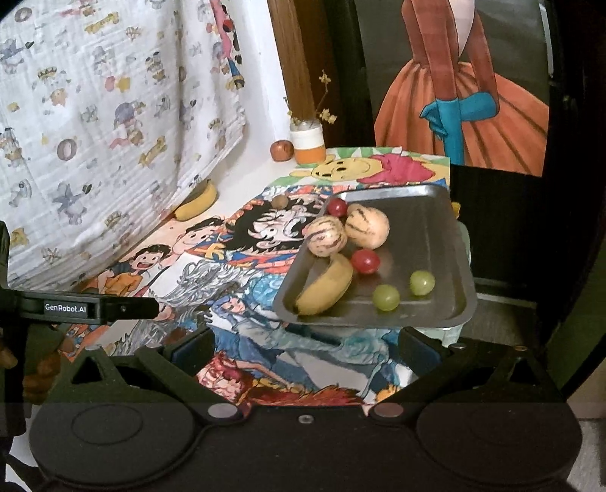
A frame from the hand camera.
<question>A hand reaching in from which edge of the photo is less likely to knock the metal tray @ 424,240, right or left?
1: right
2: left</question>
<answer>2</answer>
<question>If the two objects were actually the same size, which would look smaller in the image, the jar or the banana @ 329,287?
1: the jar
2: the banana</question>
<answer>1</answer>
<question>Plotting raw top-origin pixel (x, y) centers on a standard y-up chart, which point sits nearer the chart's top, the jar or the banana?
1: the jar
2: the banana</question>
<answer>2</answer>
